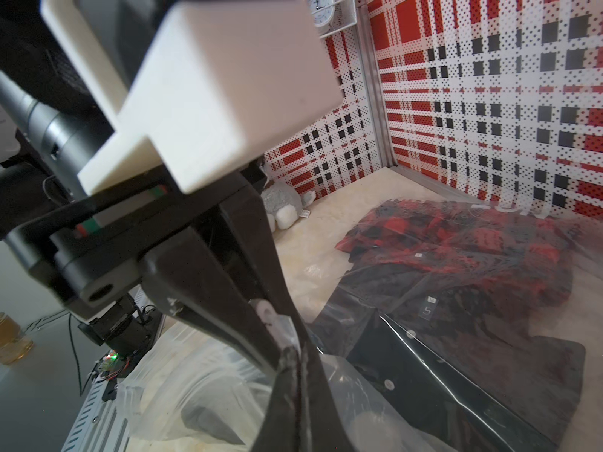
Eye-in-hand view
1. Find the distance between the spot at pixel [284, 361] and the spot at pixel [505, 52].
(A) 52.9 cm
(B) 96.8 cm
(A)
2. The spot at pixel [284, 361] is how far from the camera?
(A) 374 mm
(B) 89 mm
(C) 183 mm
(B)
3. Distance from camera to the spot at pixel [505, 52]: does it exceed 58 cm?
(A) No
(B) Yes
(A)
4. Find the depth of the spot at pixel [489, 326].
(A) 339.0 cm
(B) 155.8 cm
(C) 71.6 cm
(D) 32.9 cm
(D)
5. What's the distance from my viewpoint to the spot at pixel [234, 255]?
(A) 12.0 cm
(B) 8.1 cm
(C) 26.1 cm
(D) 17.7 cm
(A)
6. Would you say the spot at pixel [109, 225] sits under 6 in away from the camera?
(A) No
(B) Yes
(B)
